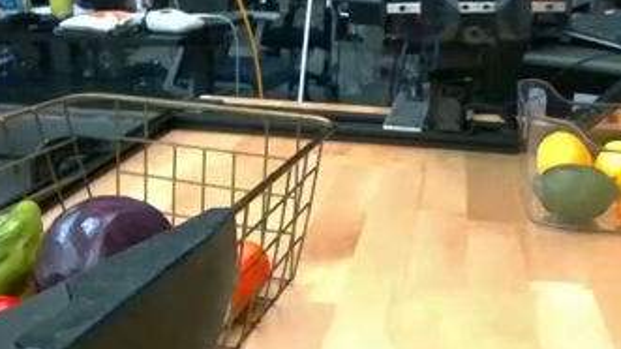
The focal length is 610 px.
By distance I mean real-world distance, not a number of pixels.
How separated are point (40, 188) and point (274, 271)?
0.927ft

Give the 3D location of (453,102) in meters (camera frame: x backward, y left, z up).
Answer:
(-0.767, -0.185, 0.093)

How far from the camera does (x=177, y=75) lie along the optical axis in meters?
2.740

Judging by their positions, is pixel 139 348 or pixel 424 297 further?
pixel 424 297

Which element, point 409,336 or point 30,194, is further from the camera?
point 30,194

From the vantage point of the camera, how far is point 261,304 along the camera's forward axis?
0.459m

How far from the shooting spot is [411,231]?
56.3cm

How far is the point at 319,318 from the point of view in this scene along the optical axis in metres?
0.444

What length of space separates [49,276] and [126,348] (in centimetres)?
27.0

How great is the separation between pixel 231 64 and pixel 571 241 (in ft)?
7.514

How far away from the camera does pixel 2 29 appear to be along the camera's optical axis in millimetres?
2235

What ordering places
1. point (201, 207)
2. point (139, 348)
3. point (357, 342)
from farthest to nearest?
point (201, 207) > point (357, 342) > point (139, 348)

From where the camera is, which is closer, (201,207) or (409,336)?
(409,336)

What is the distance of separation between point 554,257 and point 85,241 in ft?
1.238

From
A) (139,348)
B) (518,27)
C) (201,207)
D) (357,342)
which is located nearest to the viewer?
(139,348)

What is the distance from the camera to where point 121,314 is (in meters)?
0.074

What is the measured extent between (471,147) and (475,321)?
1.236 ft

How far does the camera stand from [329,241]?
1.804ft

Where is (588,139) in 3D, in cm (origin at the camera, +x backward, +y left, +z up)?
(-55.5, -26.7, 3.3)

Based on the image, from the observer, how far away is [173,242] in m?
0.092

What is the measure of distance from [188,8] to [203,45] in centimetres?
19.3

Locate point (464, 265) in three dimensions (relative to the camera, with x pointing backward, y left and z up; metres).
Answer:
(-0.506, -0.130, -0.076)

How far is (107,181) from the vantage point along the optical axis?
67.6cm
